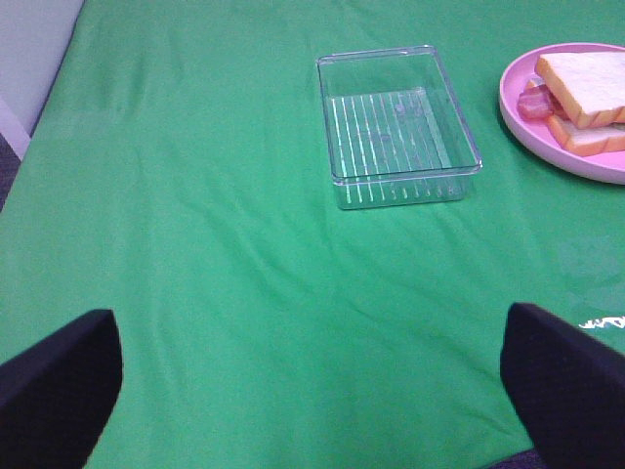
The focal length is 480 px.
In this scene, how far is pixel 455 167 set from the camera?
0.428 metres

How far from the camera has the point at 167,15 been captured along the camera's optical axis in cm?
70.6

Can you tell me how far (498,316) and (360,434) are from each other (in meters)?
0.144

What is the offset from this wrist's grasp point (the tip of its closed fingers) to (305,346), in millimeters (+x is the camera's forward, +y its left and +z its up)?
(257, 4, -73)

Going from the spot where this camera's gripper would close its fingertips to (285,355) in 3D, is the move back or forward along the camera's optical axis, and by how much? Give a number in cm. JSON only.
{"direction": "forward", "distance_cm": 25.3}

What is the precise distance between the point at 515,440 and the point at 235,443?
0.190 metres

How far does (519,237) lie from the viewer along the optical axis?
431mm

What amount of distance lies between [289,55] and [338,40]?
7.0 centimetres

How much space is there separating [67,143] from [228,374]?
0.337 m

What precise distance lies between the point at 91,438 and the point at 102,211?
404 mm

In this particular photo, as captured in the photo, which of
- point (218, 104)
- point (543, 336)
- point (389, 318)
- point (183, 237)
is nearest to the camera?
point (543, 336)

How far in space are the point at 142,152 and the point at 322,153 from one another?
19.6 centimetres

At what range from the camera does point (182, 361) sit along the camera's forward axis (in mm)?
375

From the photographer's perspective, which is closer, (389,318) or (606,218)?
(389,318)

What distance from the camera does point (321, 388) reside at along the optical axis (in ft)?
1.170

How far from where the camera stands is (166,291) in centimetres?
41.4

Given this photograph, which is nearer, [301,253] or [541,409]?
[541,409]

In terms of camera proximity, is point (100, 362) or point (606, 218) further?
point (606, 218)

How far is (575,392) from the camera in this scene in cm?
9.3

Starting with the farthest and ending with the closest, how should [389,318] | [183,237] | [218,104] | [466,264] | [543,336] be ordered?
[218,104] > [183,237] > [466,264] > [389,318] > [543,336]

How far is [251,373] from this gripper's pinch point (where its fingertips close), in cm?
26.5

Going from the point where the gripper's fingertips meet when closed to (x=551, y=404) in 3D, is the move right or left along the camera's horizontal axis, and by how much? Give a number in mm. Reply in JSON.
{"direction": "right", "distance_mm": 50}

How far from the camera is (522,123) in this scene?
0.512 m

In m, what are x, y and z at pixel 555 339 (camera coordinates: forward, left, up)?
(0.099, -0.050, -0.026)

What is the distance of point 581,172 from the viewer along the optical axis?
0.456m

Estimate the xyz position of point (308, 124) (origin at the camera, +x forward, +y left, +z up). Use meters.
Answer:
(0.541, 0.003, 0.099)

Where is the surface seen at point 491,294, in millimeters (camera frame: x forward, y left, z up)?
(398, -148, -67)
